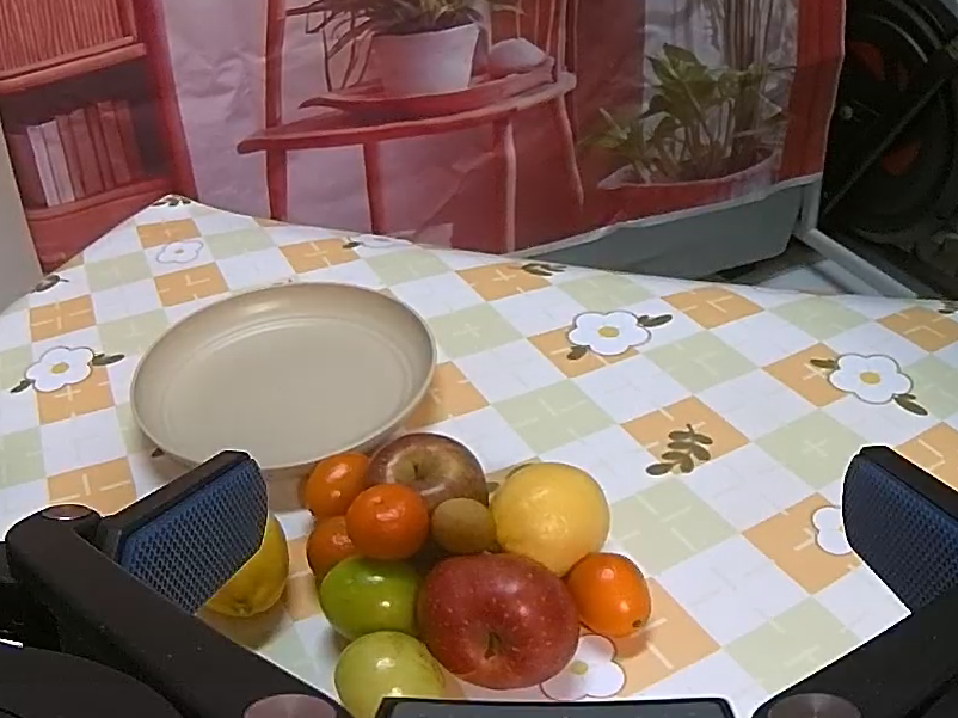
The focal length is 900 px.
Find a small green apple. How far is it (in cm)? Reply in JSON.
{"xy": [387, 670], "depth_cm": 32.9}
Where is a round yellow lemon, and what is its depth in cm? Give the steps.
Location: (551, 519)
Opposite edges: (497, 490), (607, 539)
Span in the image = √((607 - 497)² + (539 - 490)²) = 120 px
True span ≈ 5.7 cm
Distance from the camera = focal length · true span / span in the image = 900 · 5.7 / 120 = 42.8 cm
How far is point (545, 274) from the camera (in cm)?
69.5
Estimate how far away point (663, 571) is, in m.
0.426
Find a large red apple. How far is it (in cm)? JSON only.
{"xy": [497, 617], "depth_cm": 34.6}
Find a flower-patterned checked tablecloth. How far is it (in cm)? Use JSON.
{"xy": [835, 429], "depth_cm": 51.8}
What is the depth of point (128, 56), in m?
0.913
